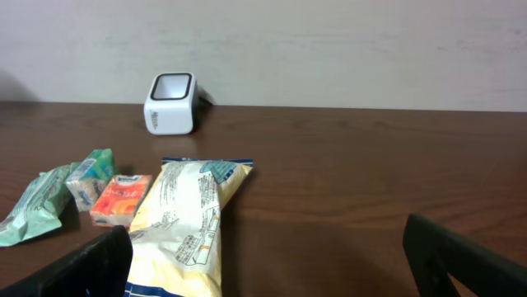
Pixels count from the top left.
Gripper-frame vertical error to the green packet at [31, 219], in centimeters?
12.2 centimeters down
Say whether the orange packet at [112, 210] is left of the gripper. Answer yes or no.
yes
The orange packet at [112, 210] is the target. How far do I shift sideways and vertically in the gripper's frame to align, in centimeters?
17.1 centimeters left and 12.0 centimeters down
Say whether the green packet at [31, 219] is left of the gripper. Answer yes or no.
yes
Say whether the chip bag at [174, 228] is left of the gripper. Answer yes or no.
yes
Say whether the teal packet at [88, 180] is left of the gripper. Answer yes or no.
yes
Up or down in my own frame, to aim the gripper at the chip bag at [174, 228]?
down
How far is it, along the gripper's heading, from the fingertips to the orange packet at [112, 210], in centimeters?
approximately 17.2 centimeters
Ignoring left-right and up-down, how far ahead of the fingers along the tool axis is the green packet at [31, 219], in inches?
approximately 6.2 inches
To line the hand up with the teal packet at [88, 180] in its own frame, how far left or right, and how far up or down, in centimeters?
21.2 centimeters left and 9.9 centimeters down
